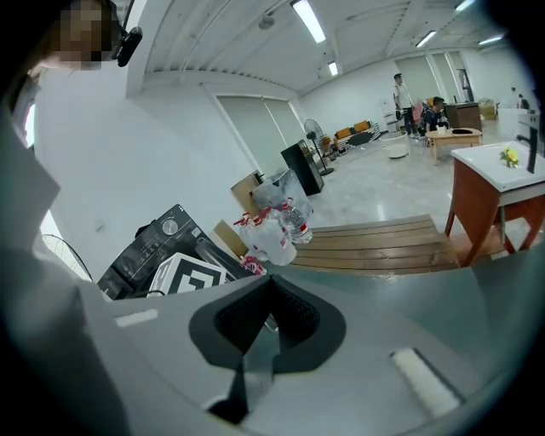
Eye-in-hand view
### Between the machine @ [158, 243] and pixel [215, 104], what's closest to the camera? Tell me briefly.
From the camera's viewpoint, the closer of the machine @ [158, 243] and pixel [215, 104] is the machine @ [158, 243].

